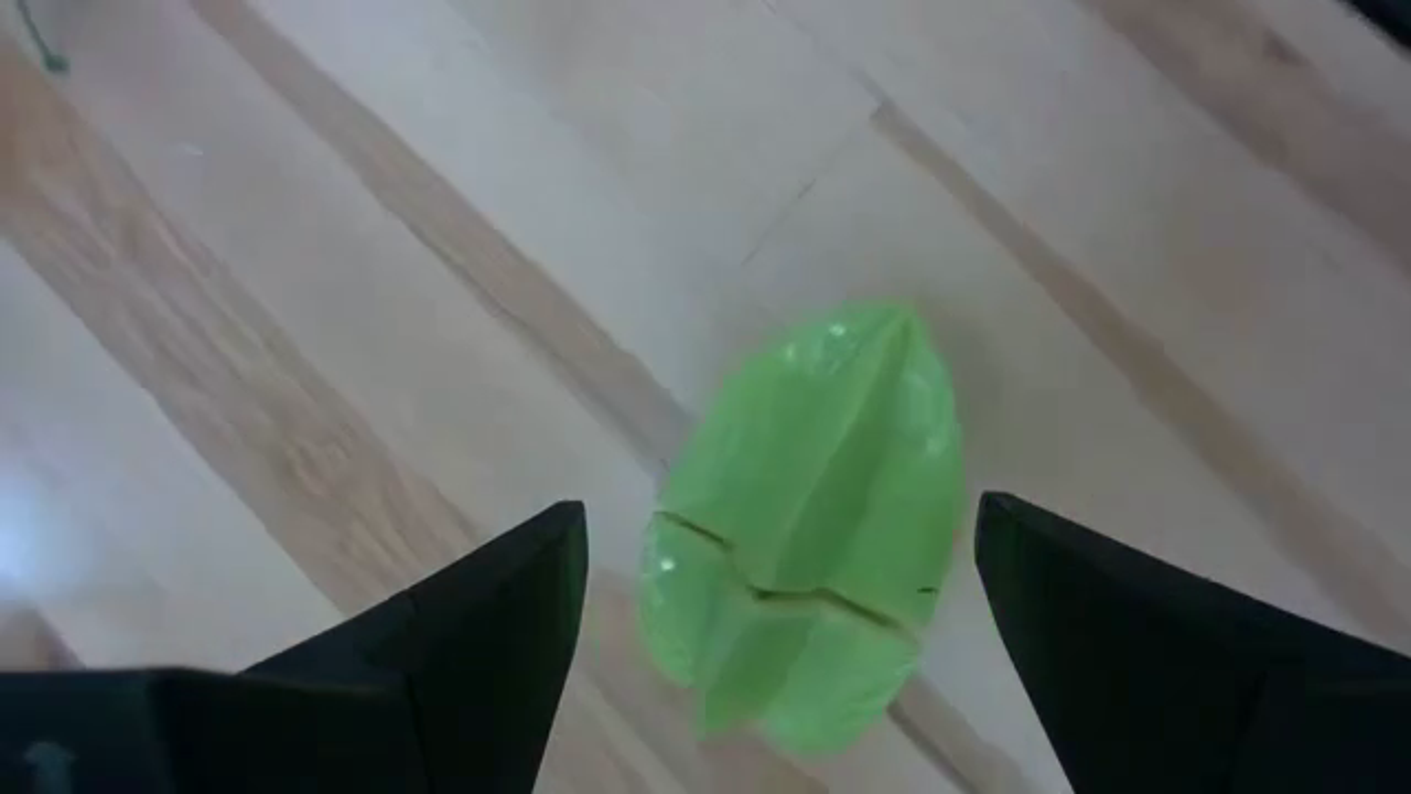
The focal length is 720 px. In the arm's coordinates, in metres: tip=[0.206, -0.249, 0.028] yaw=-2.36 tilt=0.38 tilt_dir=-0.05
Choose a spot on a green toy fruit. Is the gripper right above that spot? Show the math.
Green toy fruit: pixel (805, 519)
Where the gripper would land: (781, 525)
Gap right in the picture ~ 0.004 m
Gap up in the picture ~ 0.001 m
Picture right, in the arm's axes = (cos(yaw), sin(yaw)) = (cos(-2.36), sin(-2.36)) = (-0.710, -0.704)
Picture up, in the arm's axes = (-sin(yaw), cos(yaw)) = (0.704, -0.710)
Move = gap right * picture right + gap up * picture up = 0.004 * (-0.710, -0.704) + 0.001 * (0.704, -0.710) = (-0.002, -0.004) m
New position = tip + move = (0.206, -0.249) + (-0.002, -0.004) = (0.204, -0.253) m
Length of the move = sqrt((-0.002)**2 + (-0.004)**2) = 0.004 m
Lined up (within 0.02 m)? 0.004 < 0.02, so yes
